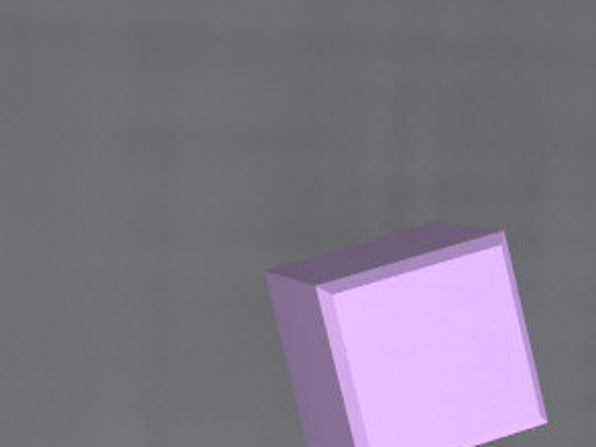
Operator: What's the camera depth reading for the cube at (407,346)? Roughly is fine. Tell me briefly.
Robot: Maybe 13cm.
Operator: How far away from the viewer does the spot at pixel (434,131) sit? Roughly is fine. Tell me briefly.
Robot: Roughly 15cm from the viewpoint.
Operator: what depth is the spot at pixel (212,104) at
Roughly is fine. Tell me briefly.
Robot: The depth is 15cm.
Operator: what is distance of the spot at pixel (389,53) to the camera
Roughly is fine. Tell me briefly.
Robot: I'd estimate 15cm.
Operator: Guess how far the spot at pixel (481,289) is from the lens. Roughly is fine. Tell me briefly.
Robot: About 14cm.
